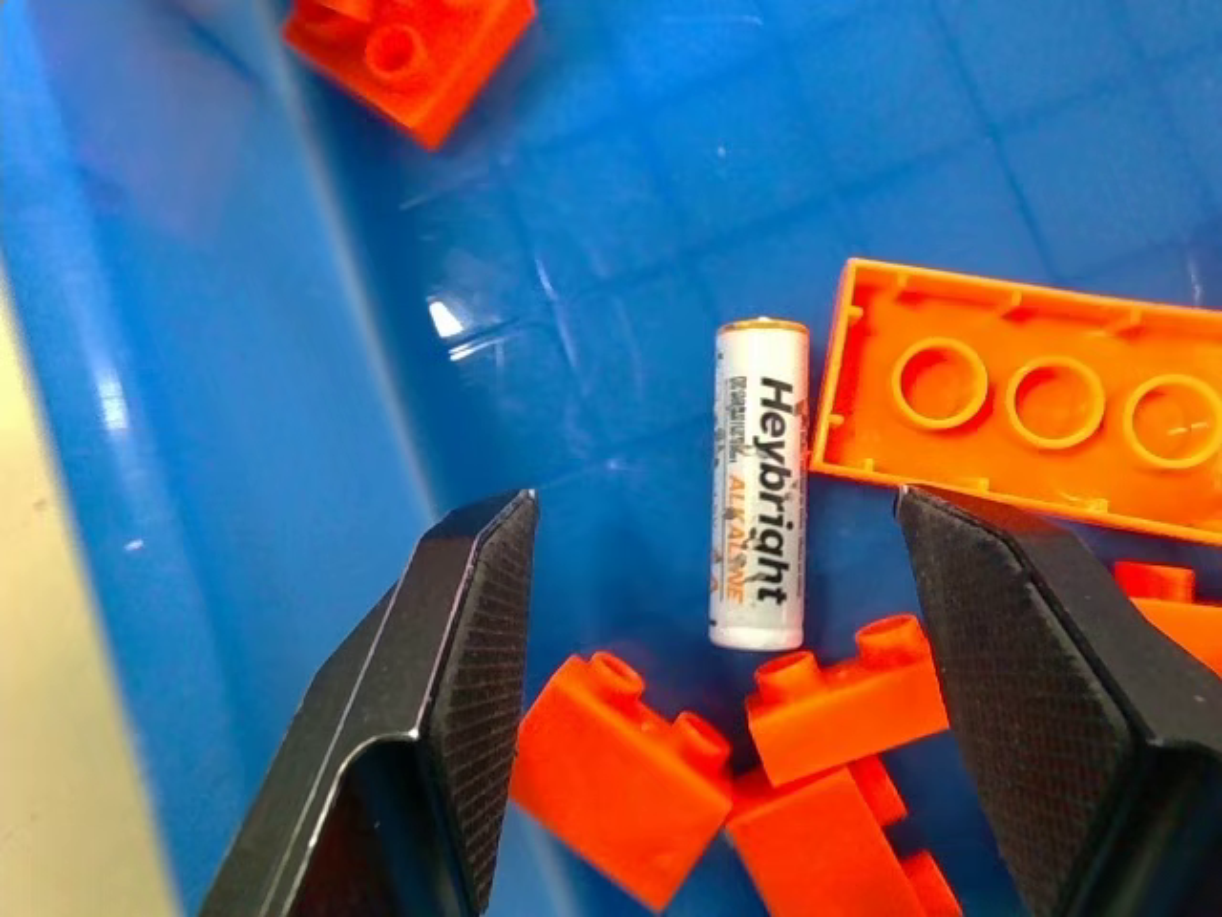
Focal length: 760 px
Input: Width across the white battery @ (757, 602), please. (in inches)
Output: 0.5 inches
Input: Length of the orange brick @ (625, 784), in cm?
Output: 3.0 centimetres
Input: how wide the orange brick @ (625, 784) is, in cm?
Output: 2.2 centimetres
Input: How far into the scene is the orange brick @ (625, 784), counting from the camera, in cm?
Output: 10.5 centimetres
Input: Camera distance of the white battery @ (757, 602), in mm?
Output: 114 millimetres
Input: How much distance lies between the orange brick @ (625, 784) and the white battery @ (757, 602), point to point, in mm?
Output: 32 millimetres
